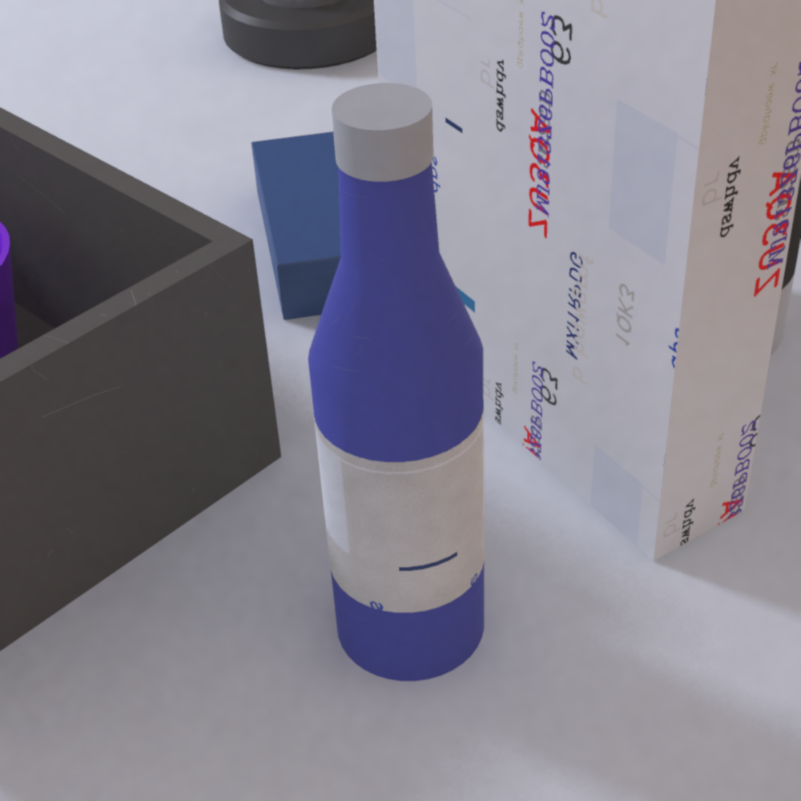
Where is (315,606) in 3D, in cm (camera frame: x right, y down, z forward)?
(-3.5, 8.5, 55.8)

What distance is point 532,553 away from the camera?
576mm

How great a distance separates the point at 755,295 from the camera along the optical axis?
0.51m

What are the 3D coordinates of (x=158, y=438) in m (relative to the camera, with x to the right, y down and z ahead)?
(-0.101, 0.016, 0.563)

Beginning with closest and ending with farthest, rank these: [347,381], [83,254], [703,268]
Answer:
[347,381]
[703,268]
[83,254]

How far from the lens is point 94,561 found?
566 mm

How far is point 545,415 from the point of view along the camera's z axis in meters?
0.60

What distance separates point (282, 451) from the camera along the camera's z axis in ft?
2.08

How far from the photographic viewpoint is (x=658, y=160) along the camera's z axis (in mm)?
465

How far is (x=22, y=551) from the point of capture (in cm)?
53.2

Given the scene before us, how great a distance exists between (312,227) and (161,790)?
0.33m

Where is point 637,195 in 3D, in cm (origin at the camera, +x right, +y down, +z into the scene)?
(8.5, -7.3, 48.2)

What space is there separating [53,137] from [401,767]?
0.33 metres

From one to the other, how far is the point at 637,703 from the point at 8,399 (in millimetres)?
261

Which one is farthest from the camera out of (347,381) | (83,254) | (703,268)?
(83,254)

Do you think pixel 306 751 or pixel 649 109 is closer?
pixel 649 109

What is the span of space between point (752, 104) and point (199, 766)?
306mm

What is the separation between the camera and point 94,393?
52.5cm

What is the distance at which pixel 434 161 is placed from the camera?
1.962 ft

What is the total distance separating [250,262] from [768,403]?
260 millimetres

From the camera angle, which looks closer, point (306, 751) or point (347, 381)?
point (347, 381)

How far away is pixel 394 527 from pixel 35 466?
14.6 centimetres
